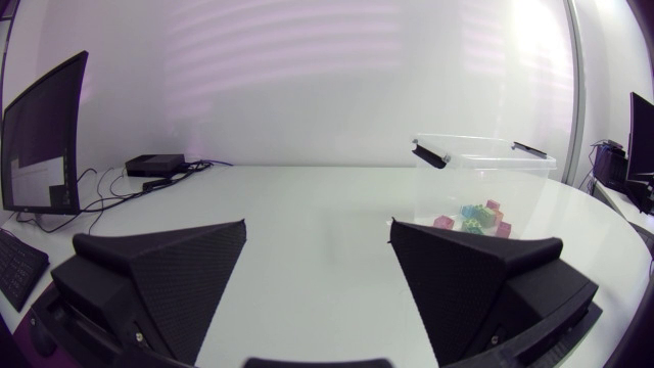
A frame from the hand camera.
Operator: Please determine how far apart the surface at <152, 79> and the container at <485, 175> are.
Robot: around 1.099 meters
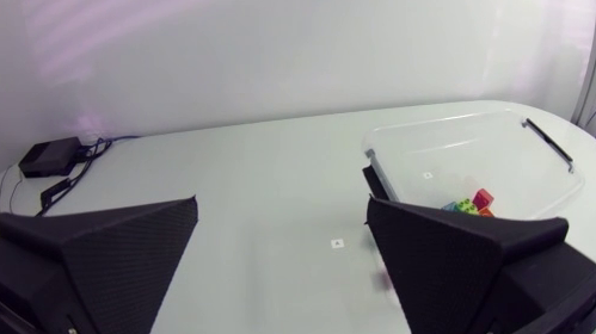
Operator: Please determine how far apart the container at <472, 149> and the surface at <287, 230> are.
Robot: around 0.455 meters
